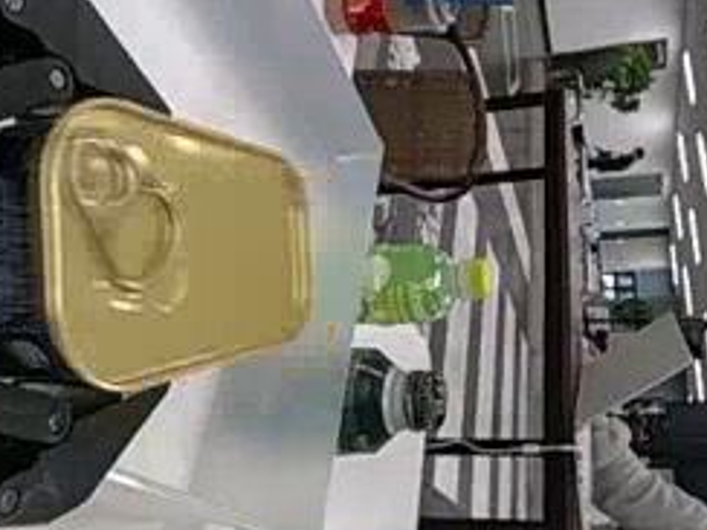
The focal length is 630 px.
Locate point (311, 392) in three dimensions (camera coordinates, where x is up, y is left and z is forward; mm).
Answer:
(-73, 23, 369)

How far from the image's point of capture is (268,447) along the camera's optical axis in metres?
0.354

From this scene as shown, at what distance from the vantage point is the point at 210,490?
1.130 feet

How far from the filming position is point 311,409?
0.365m

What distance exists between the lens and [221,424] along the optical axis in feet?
1.174

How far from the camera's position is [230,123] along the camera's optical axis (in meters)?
0.380

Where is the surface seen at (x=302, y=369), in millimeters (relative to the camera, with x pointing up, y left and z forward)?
(-61, 28, 373)

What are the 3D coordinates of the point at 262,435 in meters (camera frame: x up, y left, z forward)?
(-0.094, 0.049, 0.357)

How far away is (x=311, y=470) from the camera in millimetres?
348

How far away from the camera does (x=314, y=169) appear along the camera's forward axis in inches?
17.48

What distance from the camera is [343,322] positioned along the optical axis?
392mm

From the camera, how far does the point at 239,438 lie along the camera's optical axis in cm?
35.7
